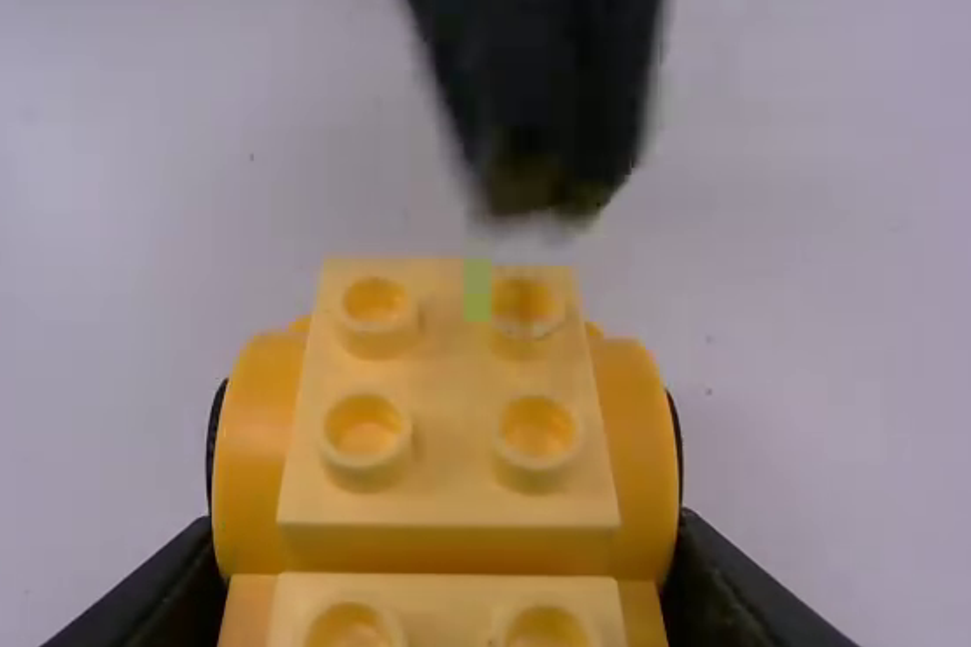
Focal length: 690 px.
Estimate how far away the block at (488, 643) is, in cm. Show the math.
Real span ~ 3.1 cm
Edge pixels: (266, 643), (627, 643)
Span in pixels = 627 - 266 = 361 px
Distance from the camera = focal length * real span / span in pixels = 690 * 3.1 / 361 = 5.9 cm
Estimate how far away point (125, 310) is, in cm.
13.4
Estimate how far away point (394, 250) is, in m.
0.145
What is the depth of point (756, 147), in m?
0.166
